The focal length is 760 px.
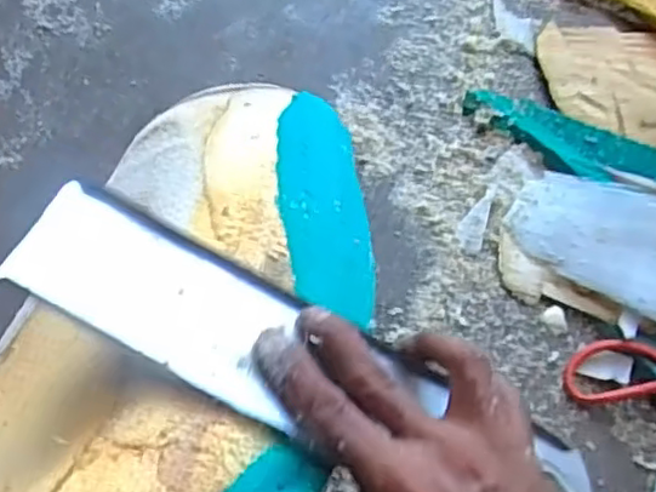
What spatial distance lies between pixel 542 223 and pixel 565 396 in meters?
0.152

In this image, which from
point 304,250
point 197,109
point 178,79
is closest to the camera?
point 304,250

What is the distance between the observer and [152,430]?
0.321 meters

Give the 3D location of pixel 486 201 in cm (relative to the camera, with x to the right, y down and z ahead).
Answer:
(14.5, -4.2, 71.6)

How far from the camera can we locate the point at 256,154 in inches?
19.42

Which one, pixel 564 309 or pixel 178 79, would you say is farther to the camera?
pixel 178 79

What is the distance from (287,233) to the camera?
440 millimetres

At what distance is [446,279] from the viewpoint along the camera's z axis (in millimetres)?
684

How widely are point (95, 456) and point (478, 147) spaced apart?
529 mm

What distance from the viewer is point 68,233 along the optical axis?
1.136 feet

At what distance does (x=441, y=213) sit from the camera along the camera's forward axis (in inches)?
27.99

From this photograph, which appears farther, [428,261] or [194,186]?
[428,261]

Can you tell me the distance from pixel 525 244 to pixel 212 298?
0.396 meters

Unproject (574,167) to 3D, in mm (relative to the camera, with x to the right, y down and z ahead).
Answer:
(223, -72, 716)

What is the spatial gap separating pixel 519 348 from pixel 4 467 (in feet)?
1.438

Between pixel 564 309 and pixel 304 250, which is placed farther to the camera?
pixel 564 309

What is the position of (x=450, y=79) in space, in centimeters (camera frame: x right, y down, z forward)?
(12.4, -17.1, 78.3)

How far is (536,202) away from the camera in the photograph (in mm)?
710

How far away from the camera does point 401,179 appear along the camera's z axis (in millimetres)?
728

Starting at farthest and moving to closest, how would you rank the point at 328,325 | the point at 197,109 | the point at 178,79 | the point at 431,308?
the point at 178,79
the point at 431,308
the point at 197,109
the point at 328,325

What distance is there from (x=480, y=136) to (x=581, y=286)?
0.175 meters

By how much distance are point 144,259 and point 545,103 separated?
52.3 centimetres

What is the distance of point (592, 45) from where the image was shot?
2.642 feet
